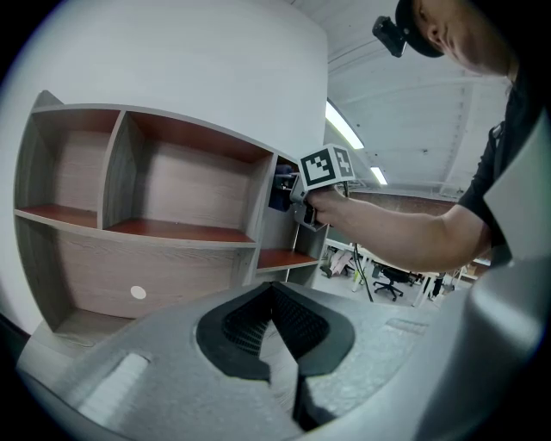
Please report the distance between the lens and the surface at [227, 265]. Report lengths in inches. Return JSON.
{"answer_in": 15.4}
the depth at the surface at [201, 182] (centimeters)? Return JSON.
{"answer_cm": 31.7}
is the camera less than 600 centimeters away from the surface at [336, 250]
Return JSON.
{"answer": true}
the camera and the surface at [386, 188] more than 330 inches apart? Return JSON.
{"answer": false}
